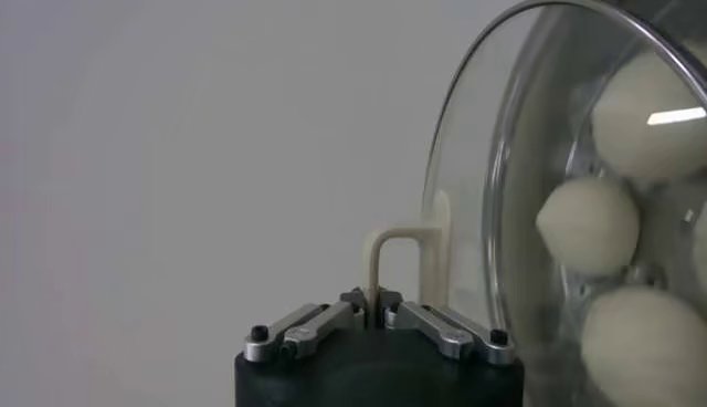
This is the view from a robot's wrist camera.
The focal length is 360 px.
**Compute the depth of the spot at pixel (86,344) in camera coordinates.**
about 56.4 centimetres

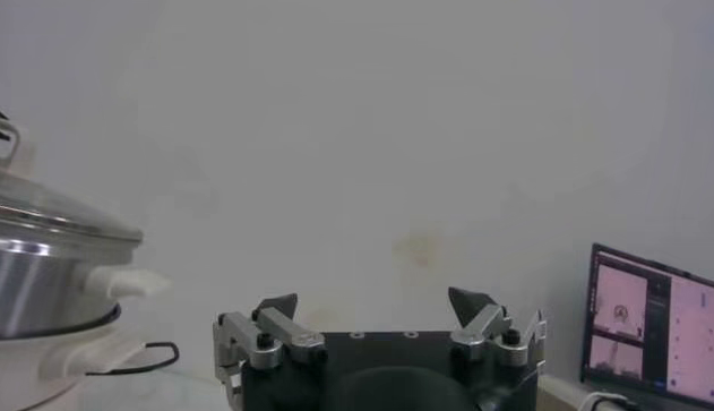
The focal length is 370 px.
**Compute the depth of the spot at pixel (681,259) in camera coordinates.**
about 79.8 centimetres

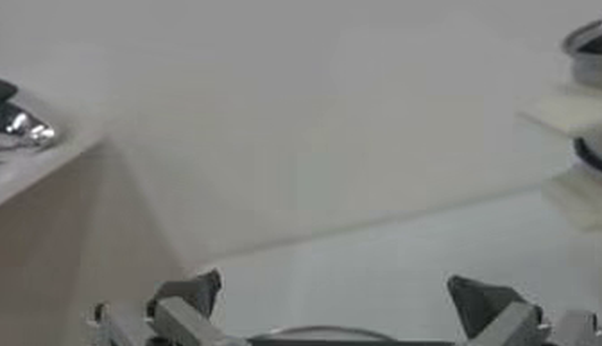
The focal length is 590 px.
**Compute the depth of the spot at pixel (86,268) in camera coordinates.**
about 82.9 centimetres

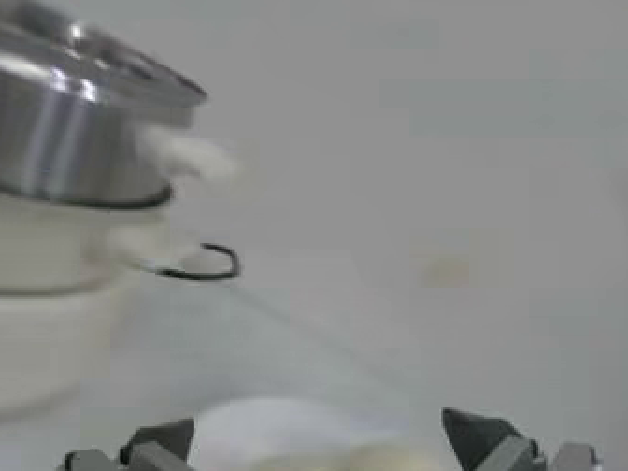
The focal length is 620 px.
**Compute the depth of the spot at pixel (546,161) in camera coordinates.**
about 61.0 centimetres

